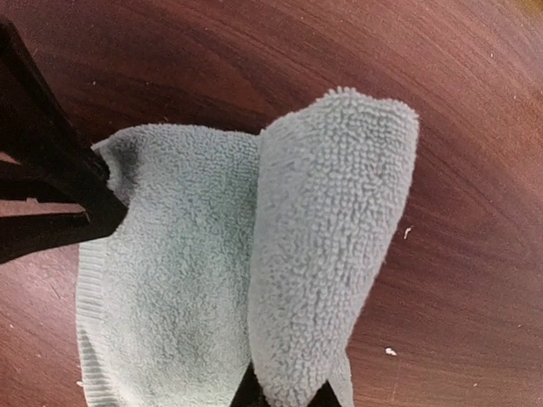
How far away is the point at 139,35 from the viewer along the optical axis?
126 millimetres

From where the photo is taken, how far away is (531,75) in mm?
185

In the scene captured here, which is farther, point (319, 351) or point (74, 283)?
point (74, 283)

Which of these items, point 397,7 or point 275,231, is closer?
point 275,231

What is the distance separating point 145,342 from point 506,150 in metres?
0.251

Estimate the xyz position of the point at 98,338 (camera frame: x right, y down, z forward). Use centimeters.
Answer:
(-8.0, 6.3, 11.7)

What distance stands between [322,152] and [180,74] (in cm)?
9.2

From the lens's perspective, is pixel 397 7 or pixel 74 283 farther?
pixel 397 7

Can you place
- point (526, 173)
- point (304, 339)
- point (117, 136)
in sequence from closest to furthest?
point (304, 339) < point (117, 136) < point (526, 173)

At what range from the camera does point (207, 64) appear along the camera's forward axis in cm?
13.3

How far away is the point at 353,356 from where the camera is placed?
0.146m

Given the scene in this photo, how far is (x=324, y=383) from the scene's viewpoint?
0.070 m

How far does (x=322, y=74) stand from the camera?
14.4 centimetres

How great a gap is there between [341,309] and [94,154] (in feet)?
0.349

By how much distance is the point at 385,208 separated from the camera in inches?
2.89

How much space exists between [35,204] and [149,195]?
59 mm

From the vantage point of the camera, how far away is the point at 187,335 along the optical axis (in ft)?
0.399

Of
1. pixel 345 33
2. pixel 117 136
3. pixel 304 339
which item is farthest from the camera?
pixel 345 33

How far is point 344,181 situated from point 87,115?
0.393 feet

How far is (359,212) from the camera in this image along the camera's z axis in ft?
0.236

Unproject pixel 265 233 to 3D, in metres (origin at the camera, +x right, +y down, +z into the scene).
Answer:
(-0.002, 0.008, 0.081)

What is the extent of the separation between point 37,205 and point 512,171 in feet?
0.949

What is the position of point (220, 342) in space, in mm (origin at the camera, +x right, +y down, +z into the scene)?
(-22, 60, 122)
